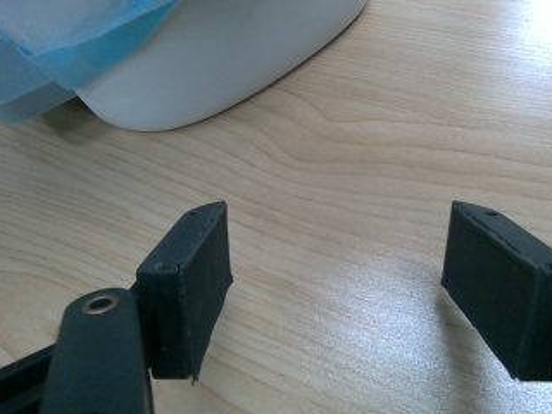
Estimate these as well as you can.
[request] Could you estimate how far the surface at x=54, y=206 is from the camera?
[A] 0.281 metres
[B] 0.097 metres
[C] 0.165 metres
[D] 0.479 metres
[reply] [C]
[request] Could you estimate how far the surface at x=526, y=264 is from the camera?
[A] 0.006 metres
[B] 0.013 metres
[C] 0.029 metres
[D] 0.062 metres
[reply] [D]
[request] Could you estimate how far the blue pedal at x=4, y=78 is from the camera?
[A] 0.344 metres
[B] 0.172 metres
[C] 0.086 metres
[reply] [B]
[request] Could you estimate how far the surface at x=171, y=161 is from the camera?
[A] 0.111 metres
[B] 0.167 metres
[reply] [B]
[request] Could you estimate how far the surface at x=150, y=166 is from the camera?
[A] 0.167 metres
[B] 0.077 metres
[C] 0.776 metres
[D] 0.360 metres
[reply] [A]
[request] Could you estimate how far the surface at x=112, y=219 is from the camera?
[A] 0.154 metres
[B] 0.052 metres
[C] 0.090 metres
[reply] [A]
